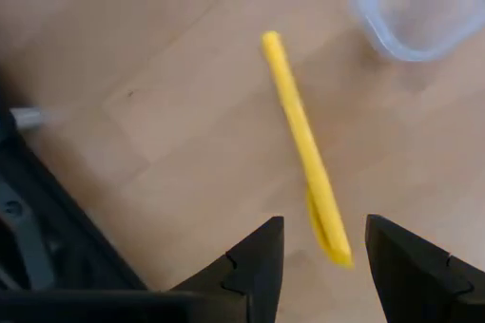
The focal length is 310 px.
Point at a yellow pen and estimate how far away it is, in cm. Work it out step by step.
Position in the image: (306, 151)
Endpoints: (266, 31), (340, 265)
Size in the image = √((340 - 266)² + (265 - 31)²) = 245 px
Physical size ≈ 13.9 cm
Distance from the camera = focal length · physical size / size in the image = 310 · 13.9 / 245 = 17.6 cm
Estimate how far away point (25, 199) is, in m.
0.173
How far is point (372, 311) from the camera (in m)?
0.204
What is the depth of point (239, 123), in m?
0.174
